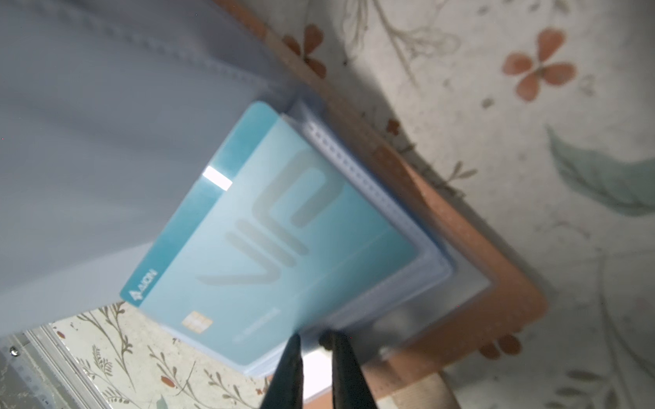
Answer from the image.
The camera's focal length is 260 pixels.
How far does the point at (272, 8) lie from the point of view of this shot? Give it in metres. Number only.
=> 0.070
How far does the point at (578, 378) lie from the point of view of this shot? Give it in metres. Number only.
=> 0.076
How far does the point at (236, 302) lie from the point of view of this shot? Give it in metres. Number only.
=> 0.083
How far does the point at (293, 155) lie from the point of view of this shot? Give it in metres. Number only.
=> 0.062
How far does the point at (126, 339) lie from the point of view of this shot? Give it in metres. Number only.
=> 0.156
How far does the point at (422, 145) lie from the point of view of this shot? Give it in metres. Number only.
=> 0.069
